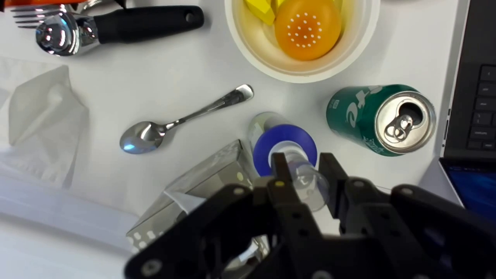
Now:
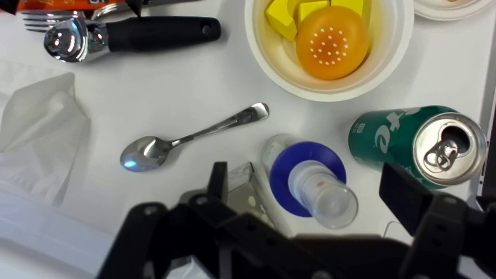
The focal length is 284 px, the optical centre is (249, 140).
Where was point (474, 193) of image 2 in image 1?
[437, 154]
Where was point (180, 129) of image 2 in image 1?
[172, 113]
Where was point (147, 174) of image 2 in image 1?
[146, 155]
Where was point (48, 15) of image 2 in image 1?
[36, 11]
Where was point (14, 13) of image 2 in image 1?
[2, 10]
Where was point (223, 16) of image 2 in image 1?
[205, 4]
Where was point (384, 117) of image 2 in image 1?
[354, 95]
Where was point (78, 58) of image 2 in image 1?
[71, 51]
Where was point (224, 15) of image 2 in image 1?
[205, 3]
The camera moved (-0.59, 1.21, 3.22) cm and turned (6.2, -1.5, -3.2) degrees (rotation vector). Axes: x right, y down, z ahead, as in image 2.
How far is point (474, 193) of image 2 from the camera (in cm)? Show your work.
In image 1: (437, 154)
Lens distortion: small
Without the rotation = (437, 154) rotated by (-6.2, 1.5, 3.2) degrees = (449, 197)
Parallax in x = 449 - 474 = -25 px
Pixels from centre = 449 - 249 = 200 px
Depth = (focal length · move right - pixels from centre · move ahead) / parallax = (284 · (-0.59) - 200 · 3.22) / (-25) = (-167.56 - 644) / (-25) = -811.56 / (-25) = 32.5 cm
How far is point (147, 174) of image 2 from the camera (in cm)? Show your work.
In image 1: (146, 155)
Lens distortion: small
Without the rotation = (146, 155) rotated by (-6.2, 1.5, 3.2) degrees = (152, 180)
Parallax in y = 180 - 174 = 6 px, too small to triangulate
Depth ≈ 32.7 cm
